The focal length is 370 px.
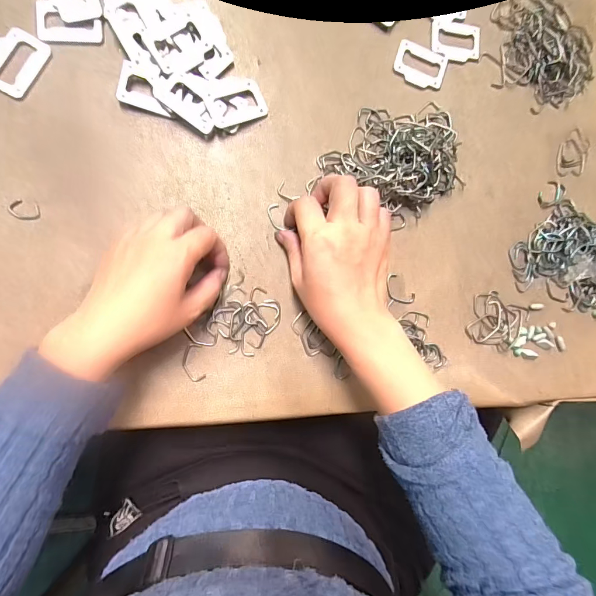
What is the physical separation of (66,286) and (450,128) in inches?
14.85

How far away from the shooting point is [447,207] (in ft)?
1.175

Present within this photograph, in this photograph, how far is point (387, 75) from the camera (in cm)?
35.4

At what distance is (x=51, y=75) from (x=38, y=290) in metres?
0.182

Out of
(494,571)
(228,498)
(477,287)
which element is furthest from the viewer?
(477,287)

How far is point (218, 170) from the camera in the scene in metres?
0.329

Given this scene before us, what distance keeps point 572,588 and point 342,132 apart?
0.371m

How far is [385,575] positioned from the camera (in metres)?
0.309

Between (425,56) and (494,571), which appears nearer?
(494,571)

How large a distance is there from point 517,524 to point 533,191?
0.995ft

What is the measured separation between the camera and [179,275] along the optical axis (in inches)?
10.26

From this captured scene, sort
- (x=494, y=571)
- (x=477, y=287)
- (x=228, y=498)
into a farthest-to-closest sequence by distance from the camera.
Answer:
(x=477, y=287) > (x=228, y=498) > (x=494, y=571)

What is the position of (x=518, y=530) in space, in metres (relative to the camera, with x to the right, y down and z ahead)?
(0.137, 0.145, 0.229)

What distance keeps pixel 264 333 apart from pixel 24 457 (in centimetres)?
18.1

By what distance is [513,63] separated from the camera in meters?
0.372

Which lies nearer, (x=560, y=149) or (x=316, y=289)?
(x=316, y=289)

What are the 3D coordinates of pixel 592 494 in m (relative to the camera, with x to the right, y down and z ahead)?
(1.004, 0.668, 1.255)

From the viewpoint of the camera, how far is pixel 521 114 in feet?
1.232

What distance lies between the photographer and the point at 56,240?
30.8 centimetres

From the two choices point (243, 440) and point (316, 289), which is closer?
point (316, 289)

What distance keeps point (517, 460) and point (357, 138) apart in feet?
4.198

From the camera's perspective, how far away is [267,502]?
0.295 m

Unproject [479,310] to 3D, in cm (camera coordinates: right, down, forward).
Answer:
(17.6, 1.2, 35.8)
